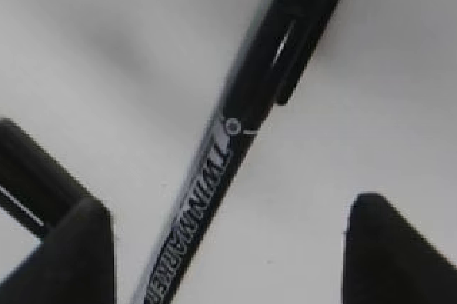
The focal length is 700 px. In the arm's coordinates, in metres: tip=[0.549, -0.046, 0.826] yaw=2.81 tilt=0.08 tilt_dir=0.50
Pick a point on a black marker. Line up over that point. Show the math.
Black marker: pixel (239, 144)
Going straight down, the gripper lands at: (241, 120)
Gap right in the image: about 0.000 m
Gap up in the image: about -0.006 m
Image right, in the arm's axes = (cos(yaw), sin(yaw)) = (cos(2.81), sin(2.81)) = (-0.946, 0.326)
Image up, in the arm's axes = (-sin(yaw), cos(yaw)) = (-0.326, -0.946)
Move = gap right * image right + gap up * image up = 0.000 * (-0.946, 0.326) + (-0.006) * (-0.326, -0.946) = (0.002, 0.006) m
Goal = tip + move = (0.549, -0.046) + (0.002, 0.006) = (0.551, -0.040) m
Distance to move = sqrt(0.002^2 + 0.006^2) = 0.006 m
Already lined up (within 0.02 m)? 0.006 < 0.02, so yes
